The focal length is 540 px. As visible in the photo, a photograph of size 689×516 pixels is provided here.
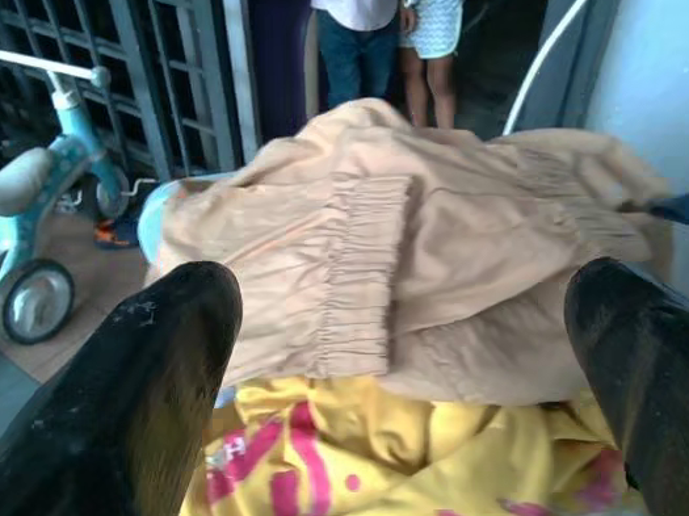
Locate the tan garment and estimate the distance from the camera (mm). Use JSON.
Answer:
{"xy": [396, 261], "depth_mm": 228}

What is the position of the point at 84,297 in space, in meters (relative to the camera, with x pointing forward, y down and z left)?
(1.101, 0.080, 0.522)

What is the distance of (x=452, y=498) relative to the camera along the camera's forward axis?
19.3 centimetres

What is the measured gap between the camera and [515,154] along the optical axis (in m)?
0.29

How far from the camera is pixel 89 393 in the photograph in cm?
6.2

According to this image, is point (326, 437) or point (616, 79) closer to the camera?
point (326, 437)

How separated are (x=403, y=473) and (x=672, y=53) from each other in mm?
706

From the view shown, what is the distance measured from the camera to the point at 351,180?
0.27 metres

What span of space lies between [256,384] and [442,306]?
8.9 centimetres

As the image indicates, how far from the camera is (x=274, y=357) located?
0.23 meters

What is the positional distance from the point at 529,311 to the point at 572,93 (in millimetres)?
597

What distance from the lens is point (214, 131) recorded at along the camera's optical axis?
1.11 meters

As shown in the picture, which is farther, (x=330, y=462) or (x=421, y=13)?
(x=421, y=13)

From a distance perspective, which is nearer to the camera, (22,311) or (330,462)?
(330,462)

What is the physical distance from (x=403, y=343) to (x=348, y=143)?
0.382ft

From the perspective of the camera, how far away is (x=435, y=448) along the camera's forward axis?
0.21 meters

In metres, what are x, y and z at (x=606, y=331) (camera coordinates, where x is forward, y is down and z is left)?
(0.085, 0.012, -0.043)

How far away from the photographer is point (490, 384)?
218 mm
